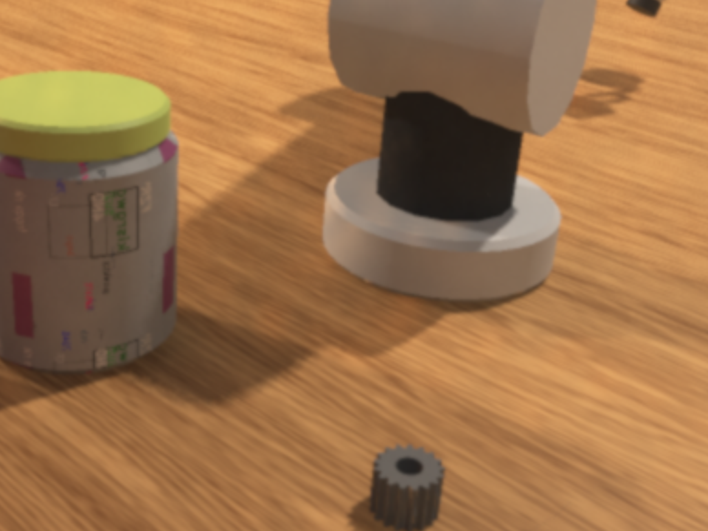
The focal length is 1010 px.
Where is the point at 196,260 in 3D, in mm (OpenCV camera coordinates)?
(-85, -3, 542)

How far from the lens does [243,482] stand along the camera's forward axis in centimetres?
38.2

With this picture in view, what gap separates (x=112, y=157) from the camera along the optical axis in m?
0.398

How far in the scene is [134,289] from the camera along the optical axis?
425 millimetres

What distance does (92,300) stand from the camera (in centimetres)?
41.6

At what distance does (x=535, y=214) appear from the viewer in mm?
546

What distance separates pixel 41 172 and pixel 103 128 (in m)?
0.029

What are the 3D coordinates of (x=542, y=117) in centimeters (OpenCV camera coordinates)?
(9.4, -7.4, 50.0)

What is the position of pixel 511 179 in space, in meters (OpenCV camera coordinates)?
(0.085, -0.046, 0.539)

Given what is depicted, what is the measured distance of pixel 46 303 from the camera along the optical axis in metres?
0.413

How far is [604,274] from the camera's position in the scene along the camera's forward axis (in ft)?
1.859

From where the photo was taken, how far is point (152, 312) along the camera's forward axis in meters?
0.440

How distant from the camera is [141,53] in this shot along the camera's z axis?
90.1 centimetres

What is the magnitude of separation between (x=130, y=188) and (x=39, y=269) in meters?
0.049
